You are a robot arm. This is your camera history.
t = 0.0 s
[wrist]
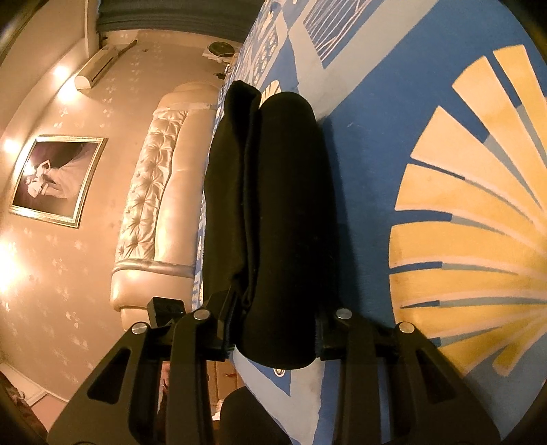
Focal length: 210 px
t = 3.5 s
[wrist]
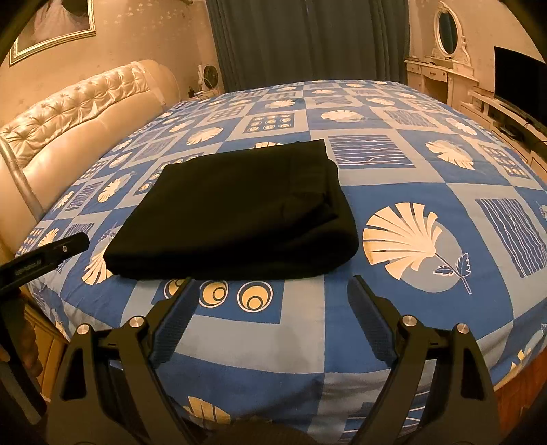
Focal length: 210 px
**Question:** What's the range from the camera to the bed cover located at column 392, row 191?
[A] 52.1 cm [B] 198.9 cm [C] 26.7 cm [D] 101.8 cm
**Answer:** [C]

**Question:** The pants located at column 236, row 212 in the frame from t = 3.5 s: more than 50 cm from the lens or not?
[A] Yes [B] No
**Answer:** [B]

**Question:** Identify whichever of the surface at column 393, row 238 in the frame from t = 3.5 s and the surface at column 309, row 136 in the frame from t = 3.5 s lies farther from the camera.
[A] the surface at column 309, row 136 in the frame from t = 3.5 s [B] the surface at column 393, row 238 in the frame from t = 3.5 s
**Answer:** [A]

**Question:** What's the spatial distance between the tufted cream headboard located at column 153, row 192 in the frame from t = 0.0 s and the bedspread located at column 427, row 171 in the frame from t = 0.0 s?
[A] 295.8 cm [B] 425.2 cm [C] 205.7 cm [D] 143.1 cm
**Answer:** [D]

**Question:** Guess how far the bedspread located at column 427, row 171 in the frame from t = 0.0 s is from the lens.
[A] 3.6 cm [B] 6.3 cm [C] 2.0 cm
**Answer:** [B]

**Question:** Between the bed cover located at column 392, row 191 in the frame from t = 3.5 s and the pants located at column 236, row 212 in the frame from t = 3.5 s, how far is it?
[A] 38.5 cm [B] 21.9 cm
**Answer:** [B]

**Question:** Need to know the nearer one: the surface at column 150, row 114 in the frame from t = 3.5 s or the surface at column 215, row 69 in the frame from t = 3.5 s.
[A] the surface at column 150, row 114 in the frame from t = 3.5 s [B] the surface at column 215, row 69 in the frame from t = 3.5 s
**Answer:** [A]

